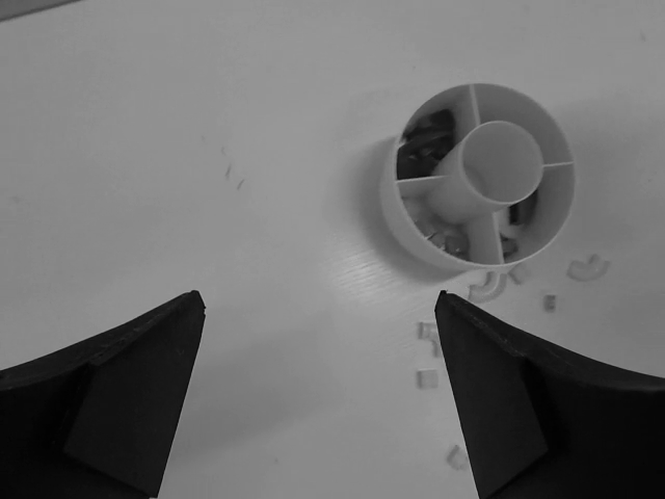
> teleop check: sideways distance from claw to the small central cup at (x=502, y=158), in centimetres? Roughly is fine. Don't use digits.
fourteen centimetres to the right
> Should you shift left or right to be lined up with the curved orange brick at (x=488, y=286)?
right
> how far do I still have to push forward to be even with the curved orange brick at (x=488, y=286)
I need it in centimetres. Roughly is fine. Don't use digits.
fourteen centimetres
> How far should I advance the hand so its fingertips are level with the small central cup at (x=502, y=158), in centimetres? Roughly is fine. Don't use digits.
eighteen centimetres
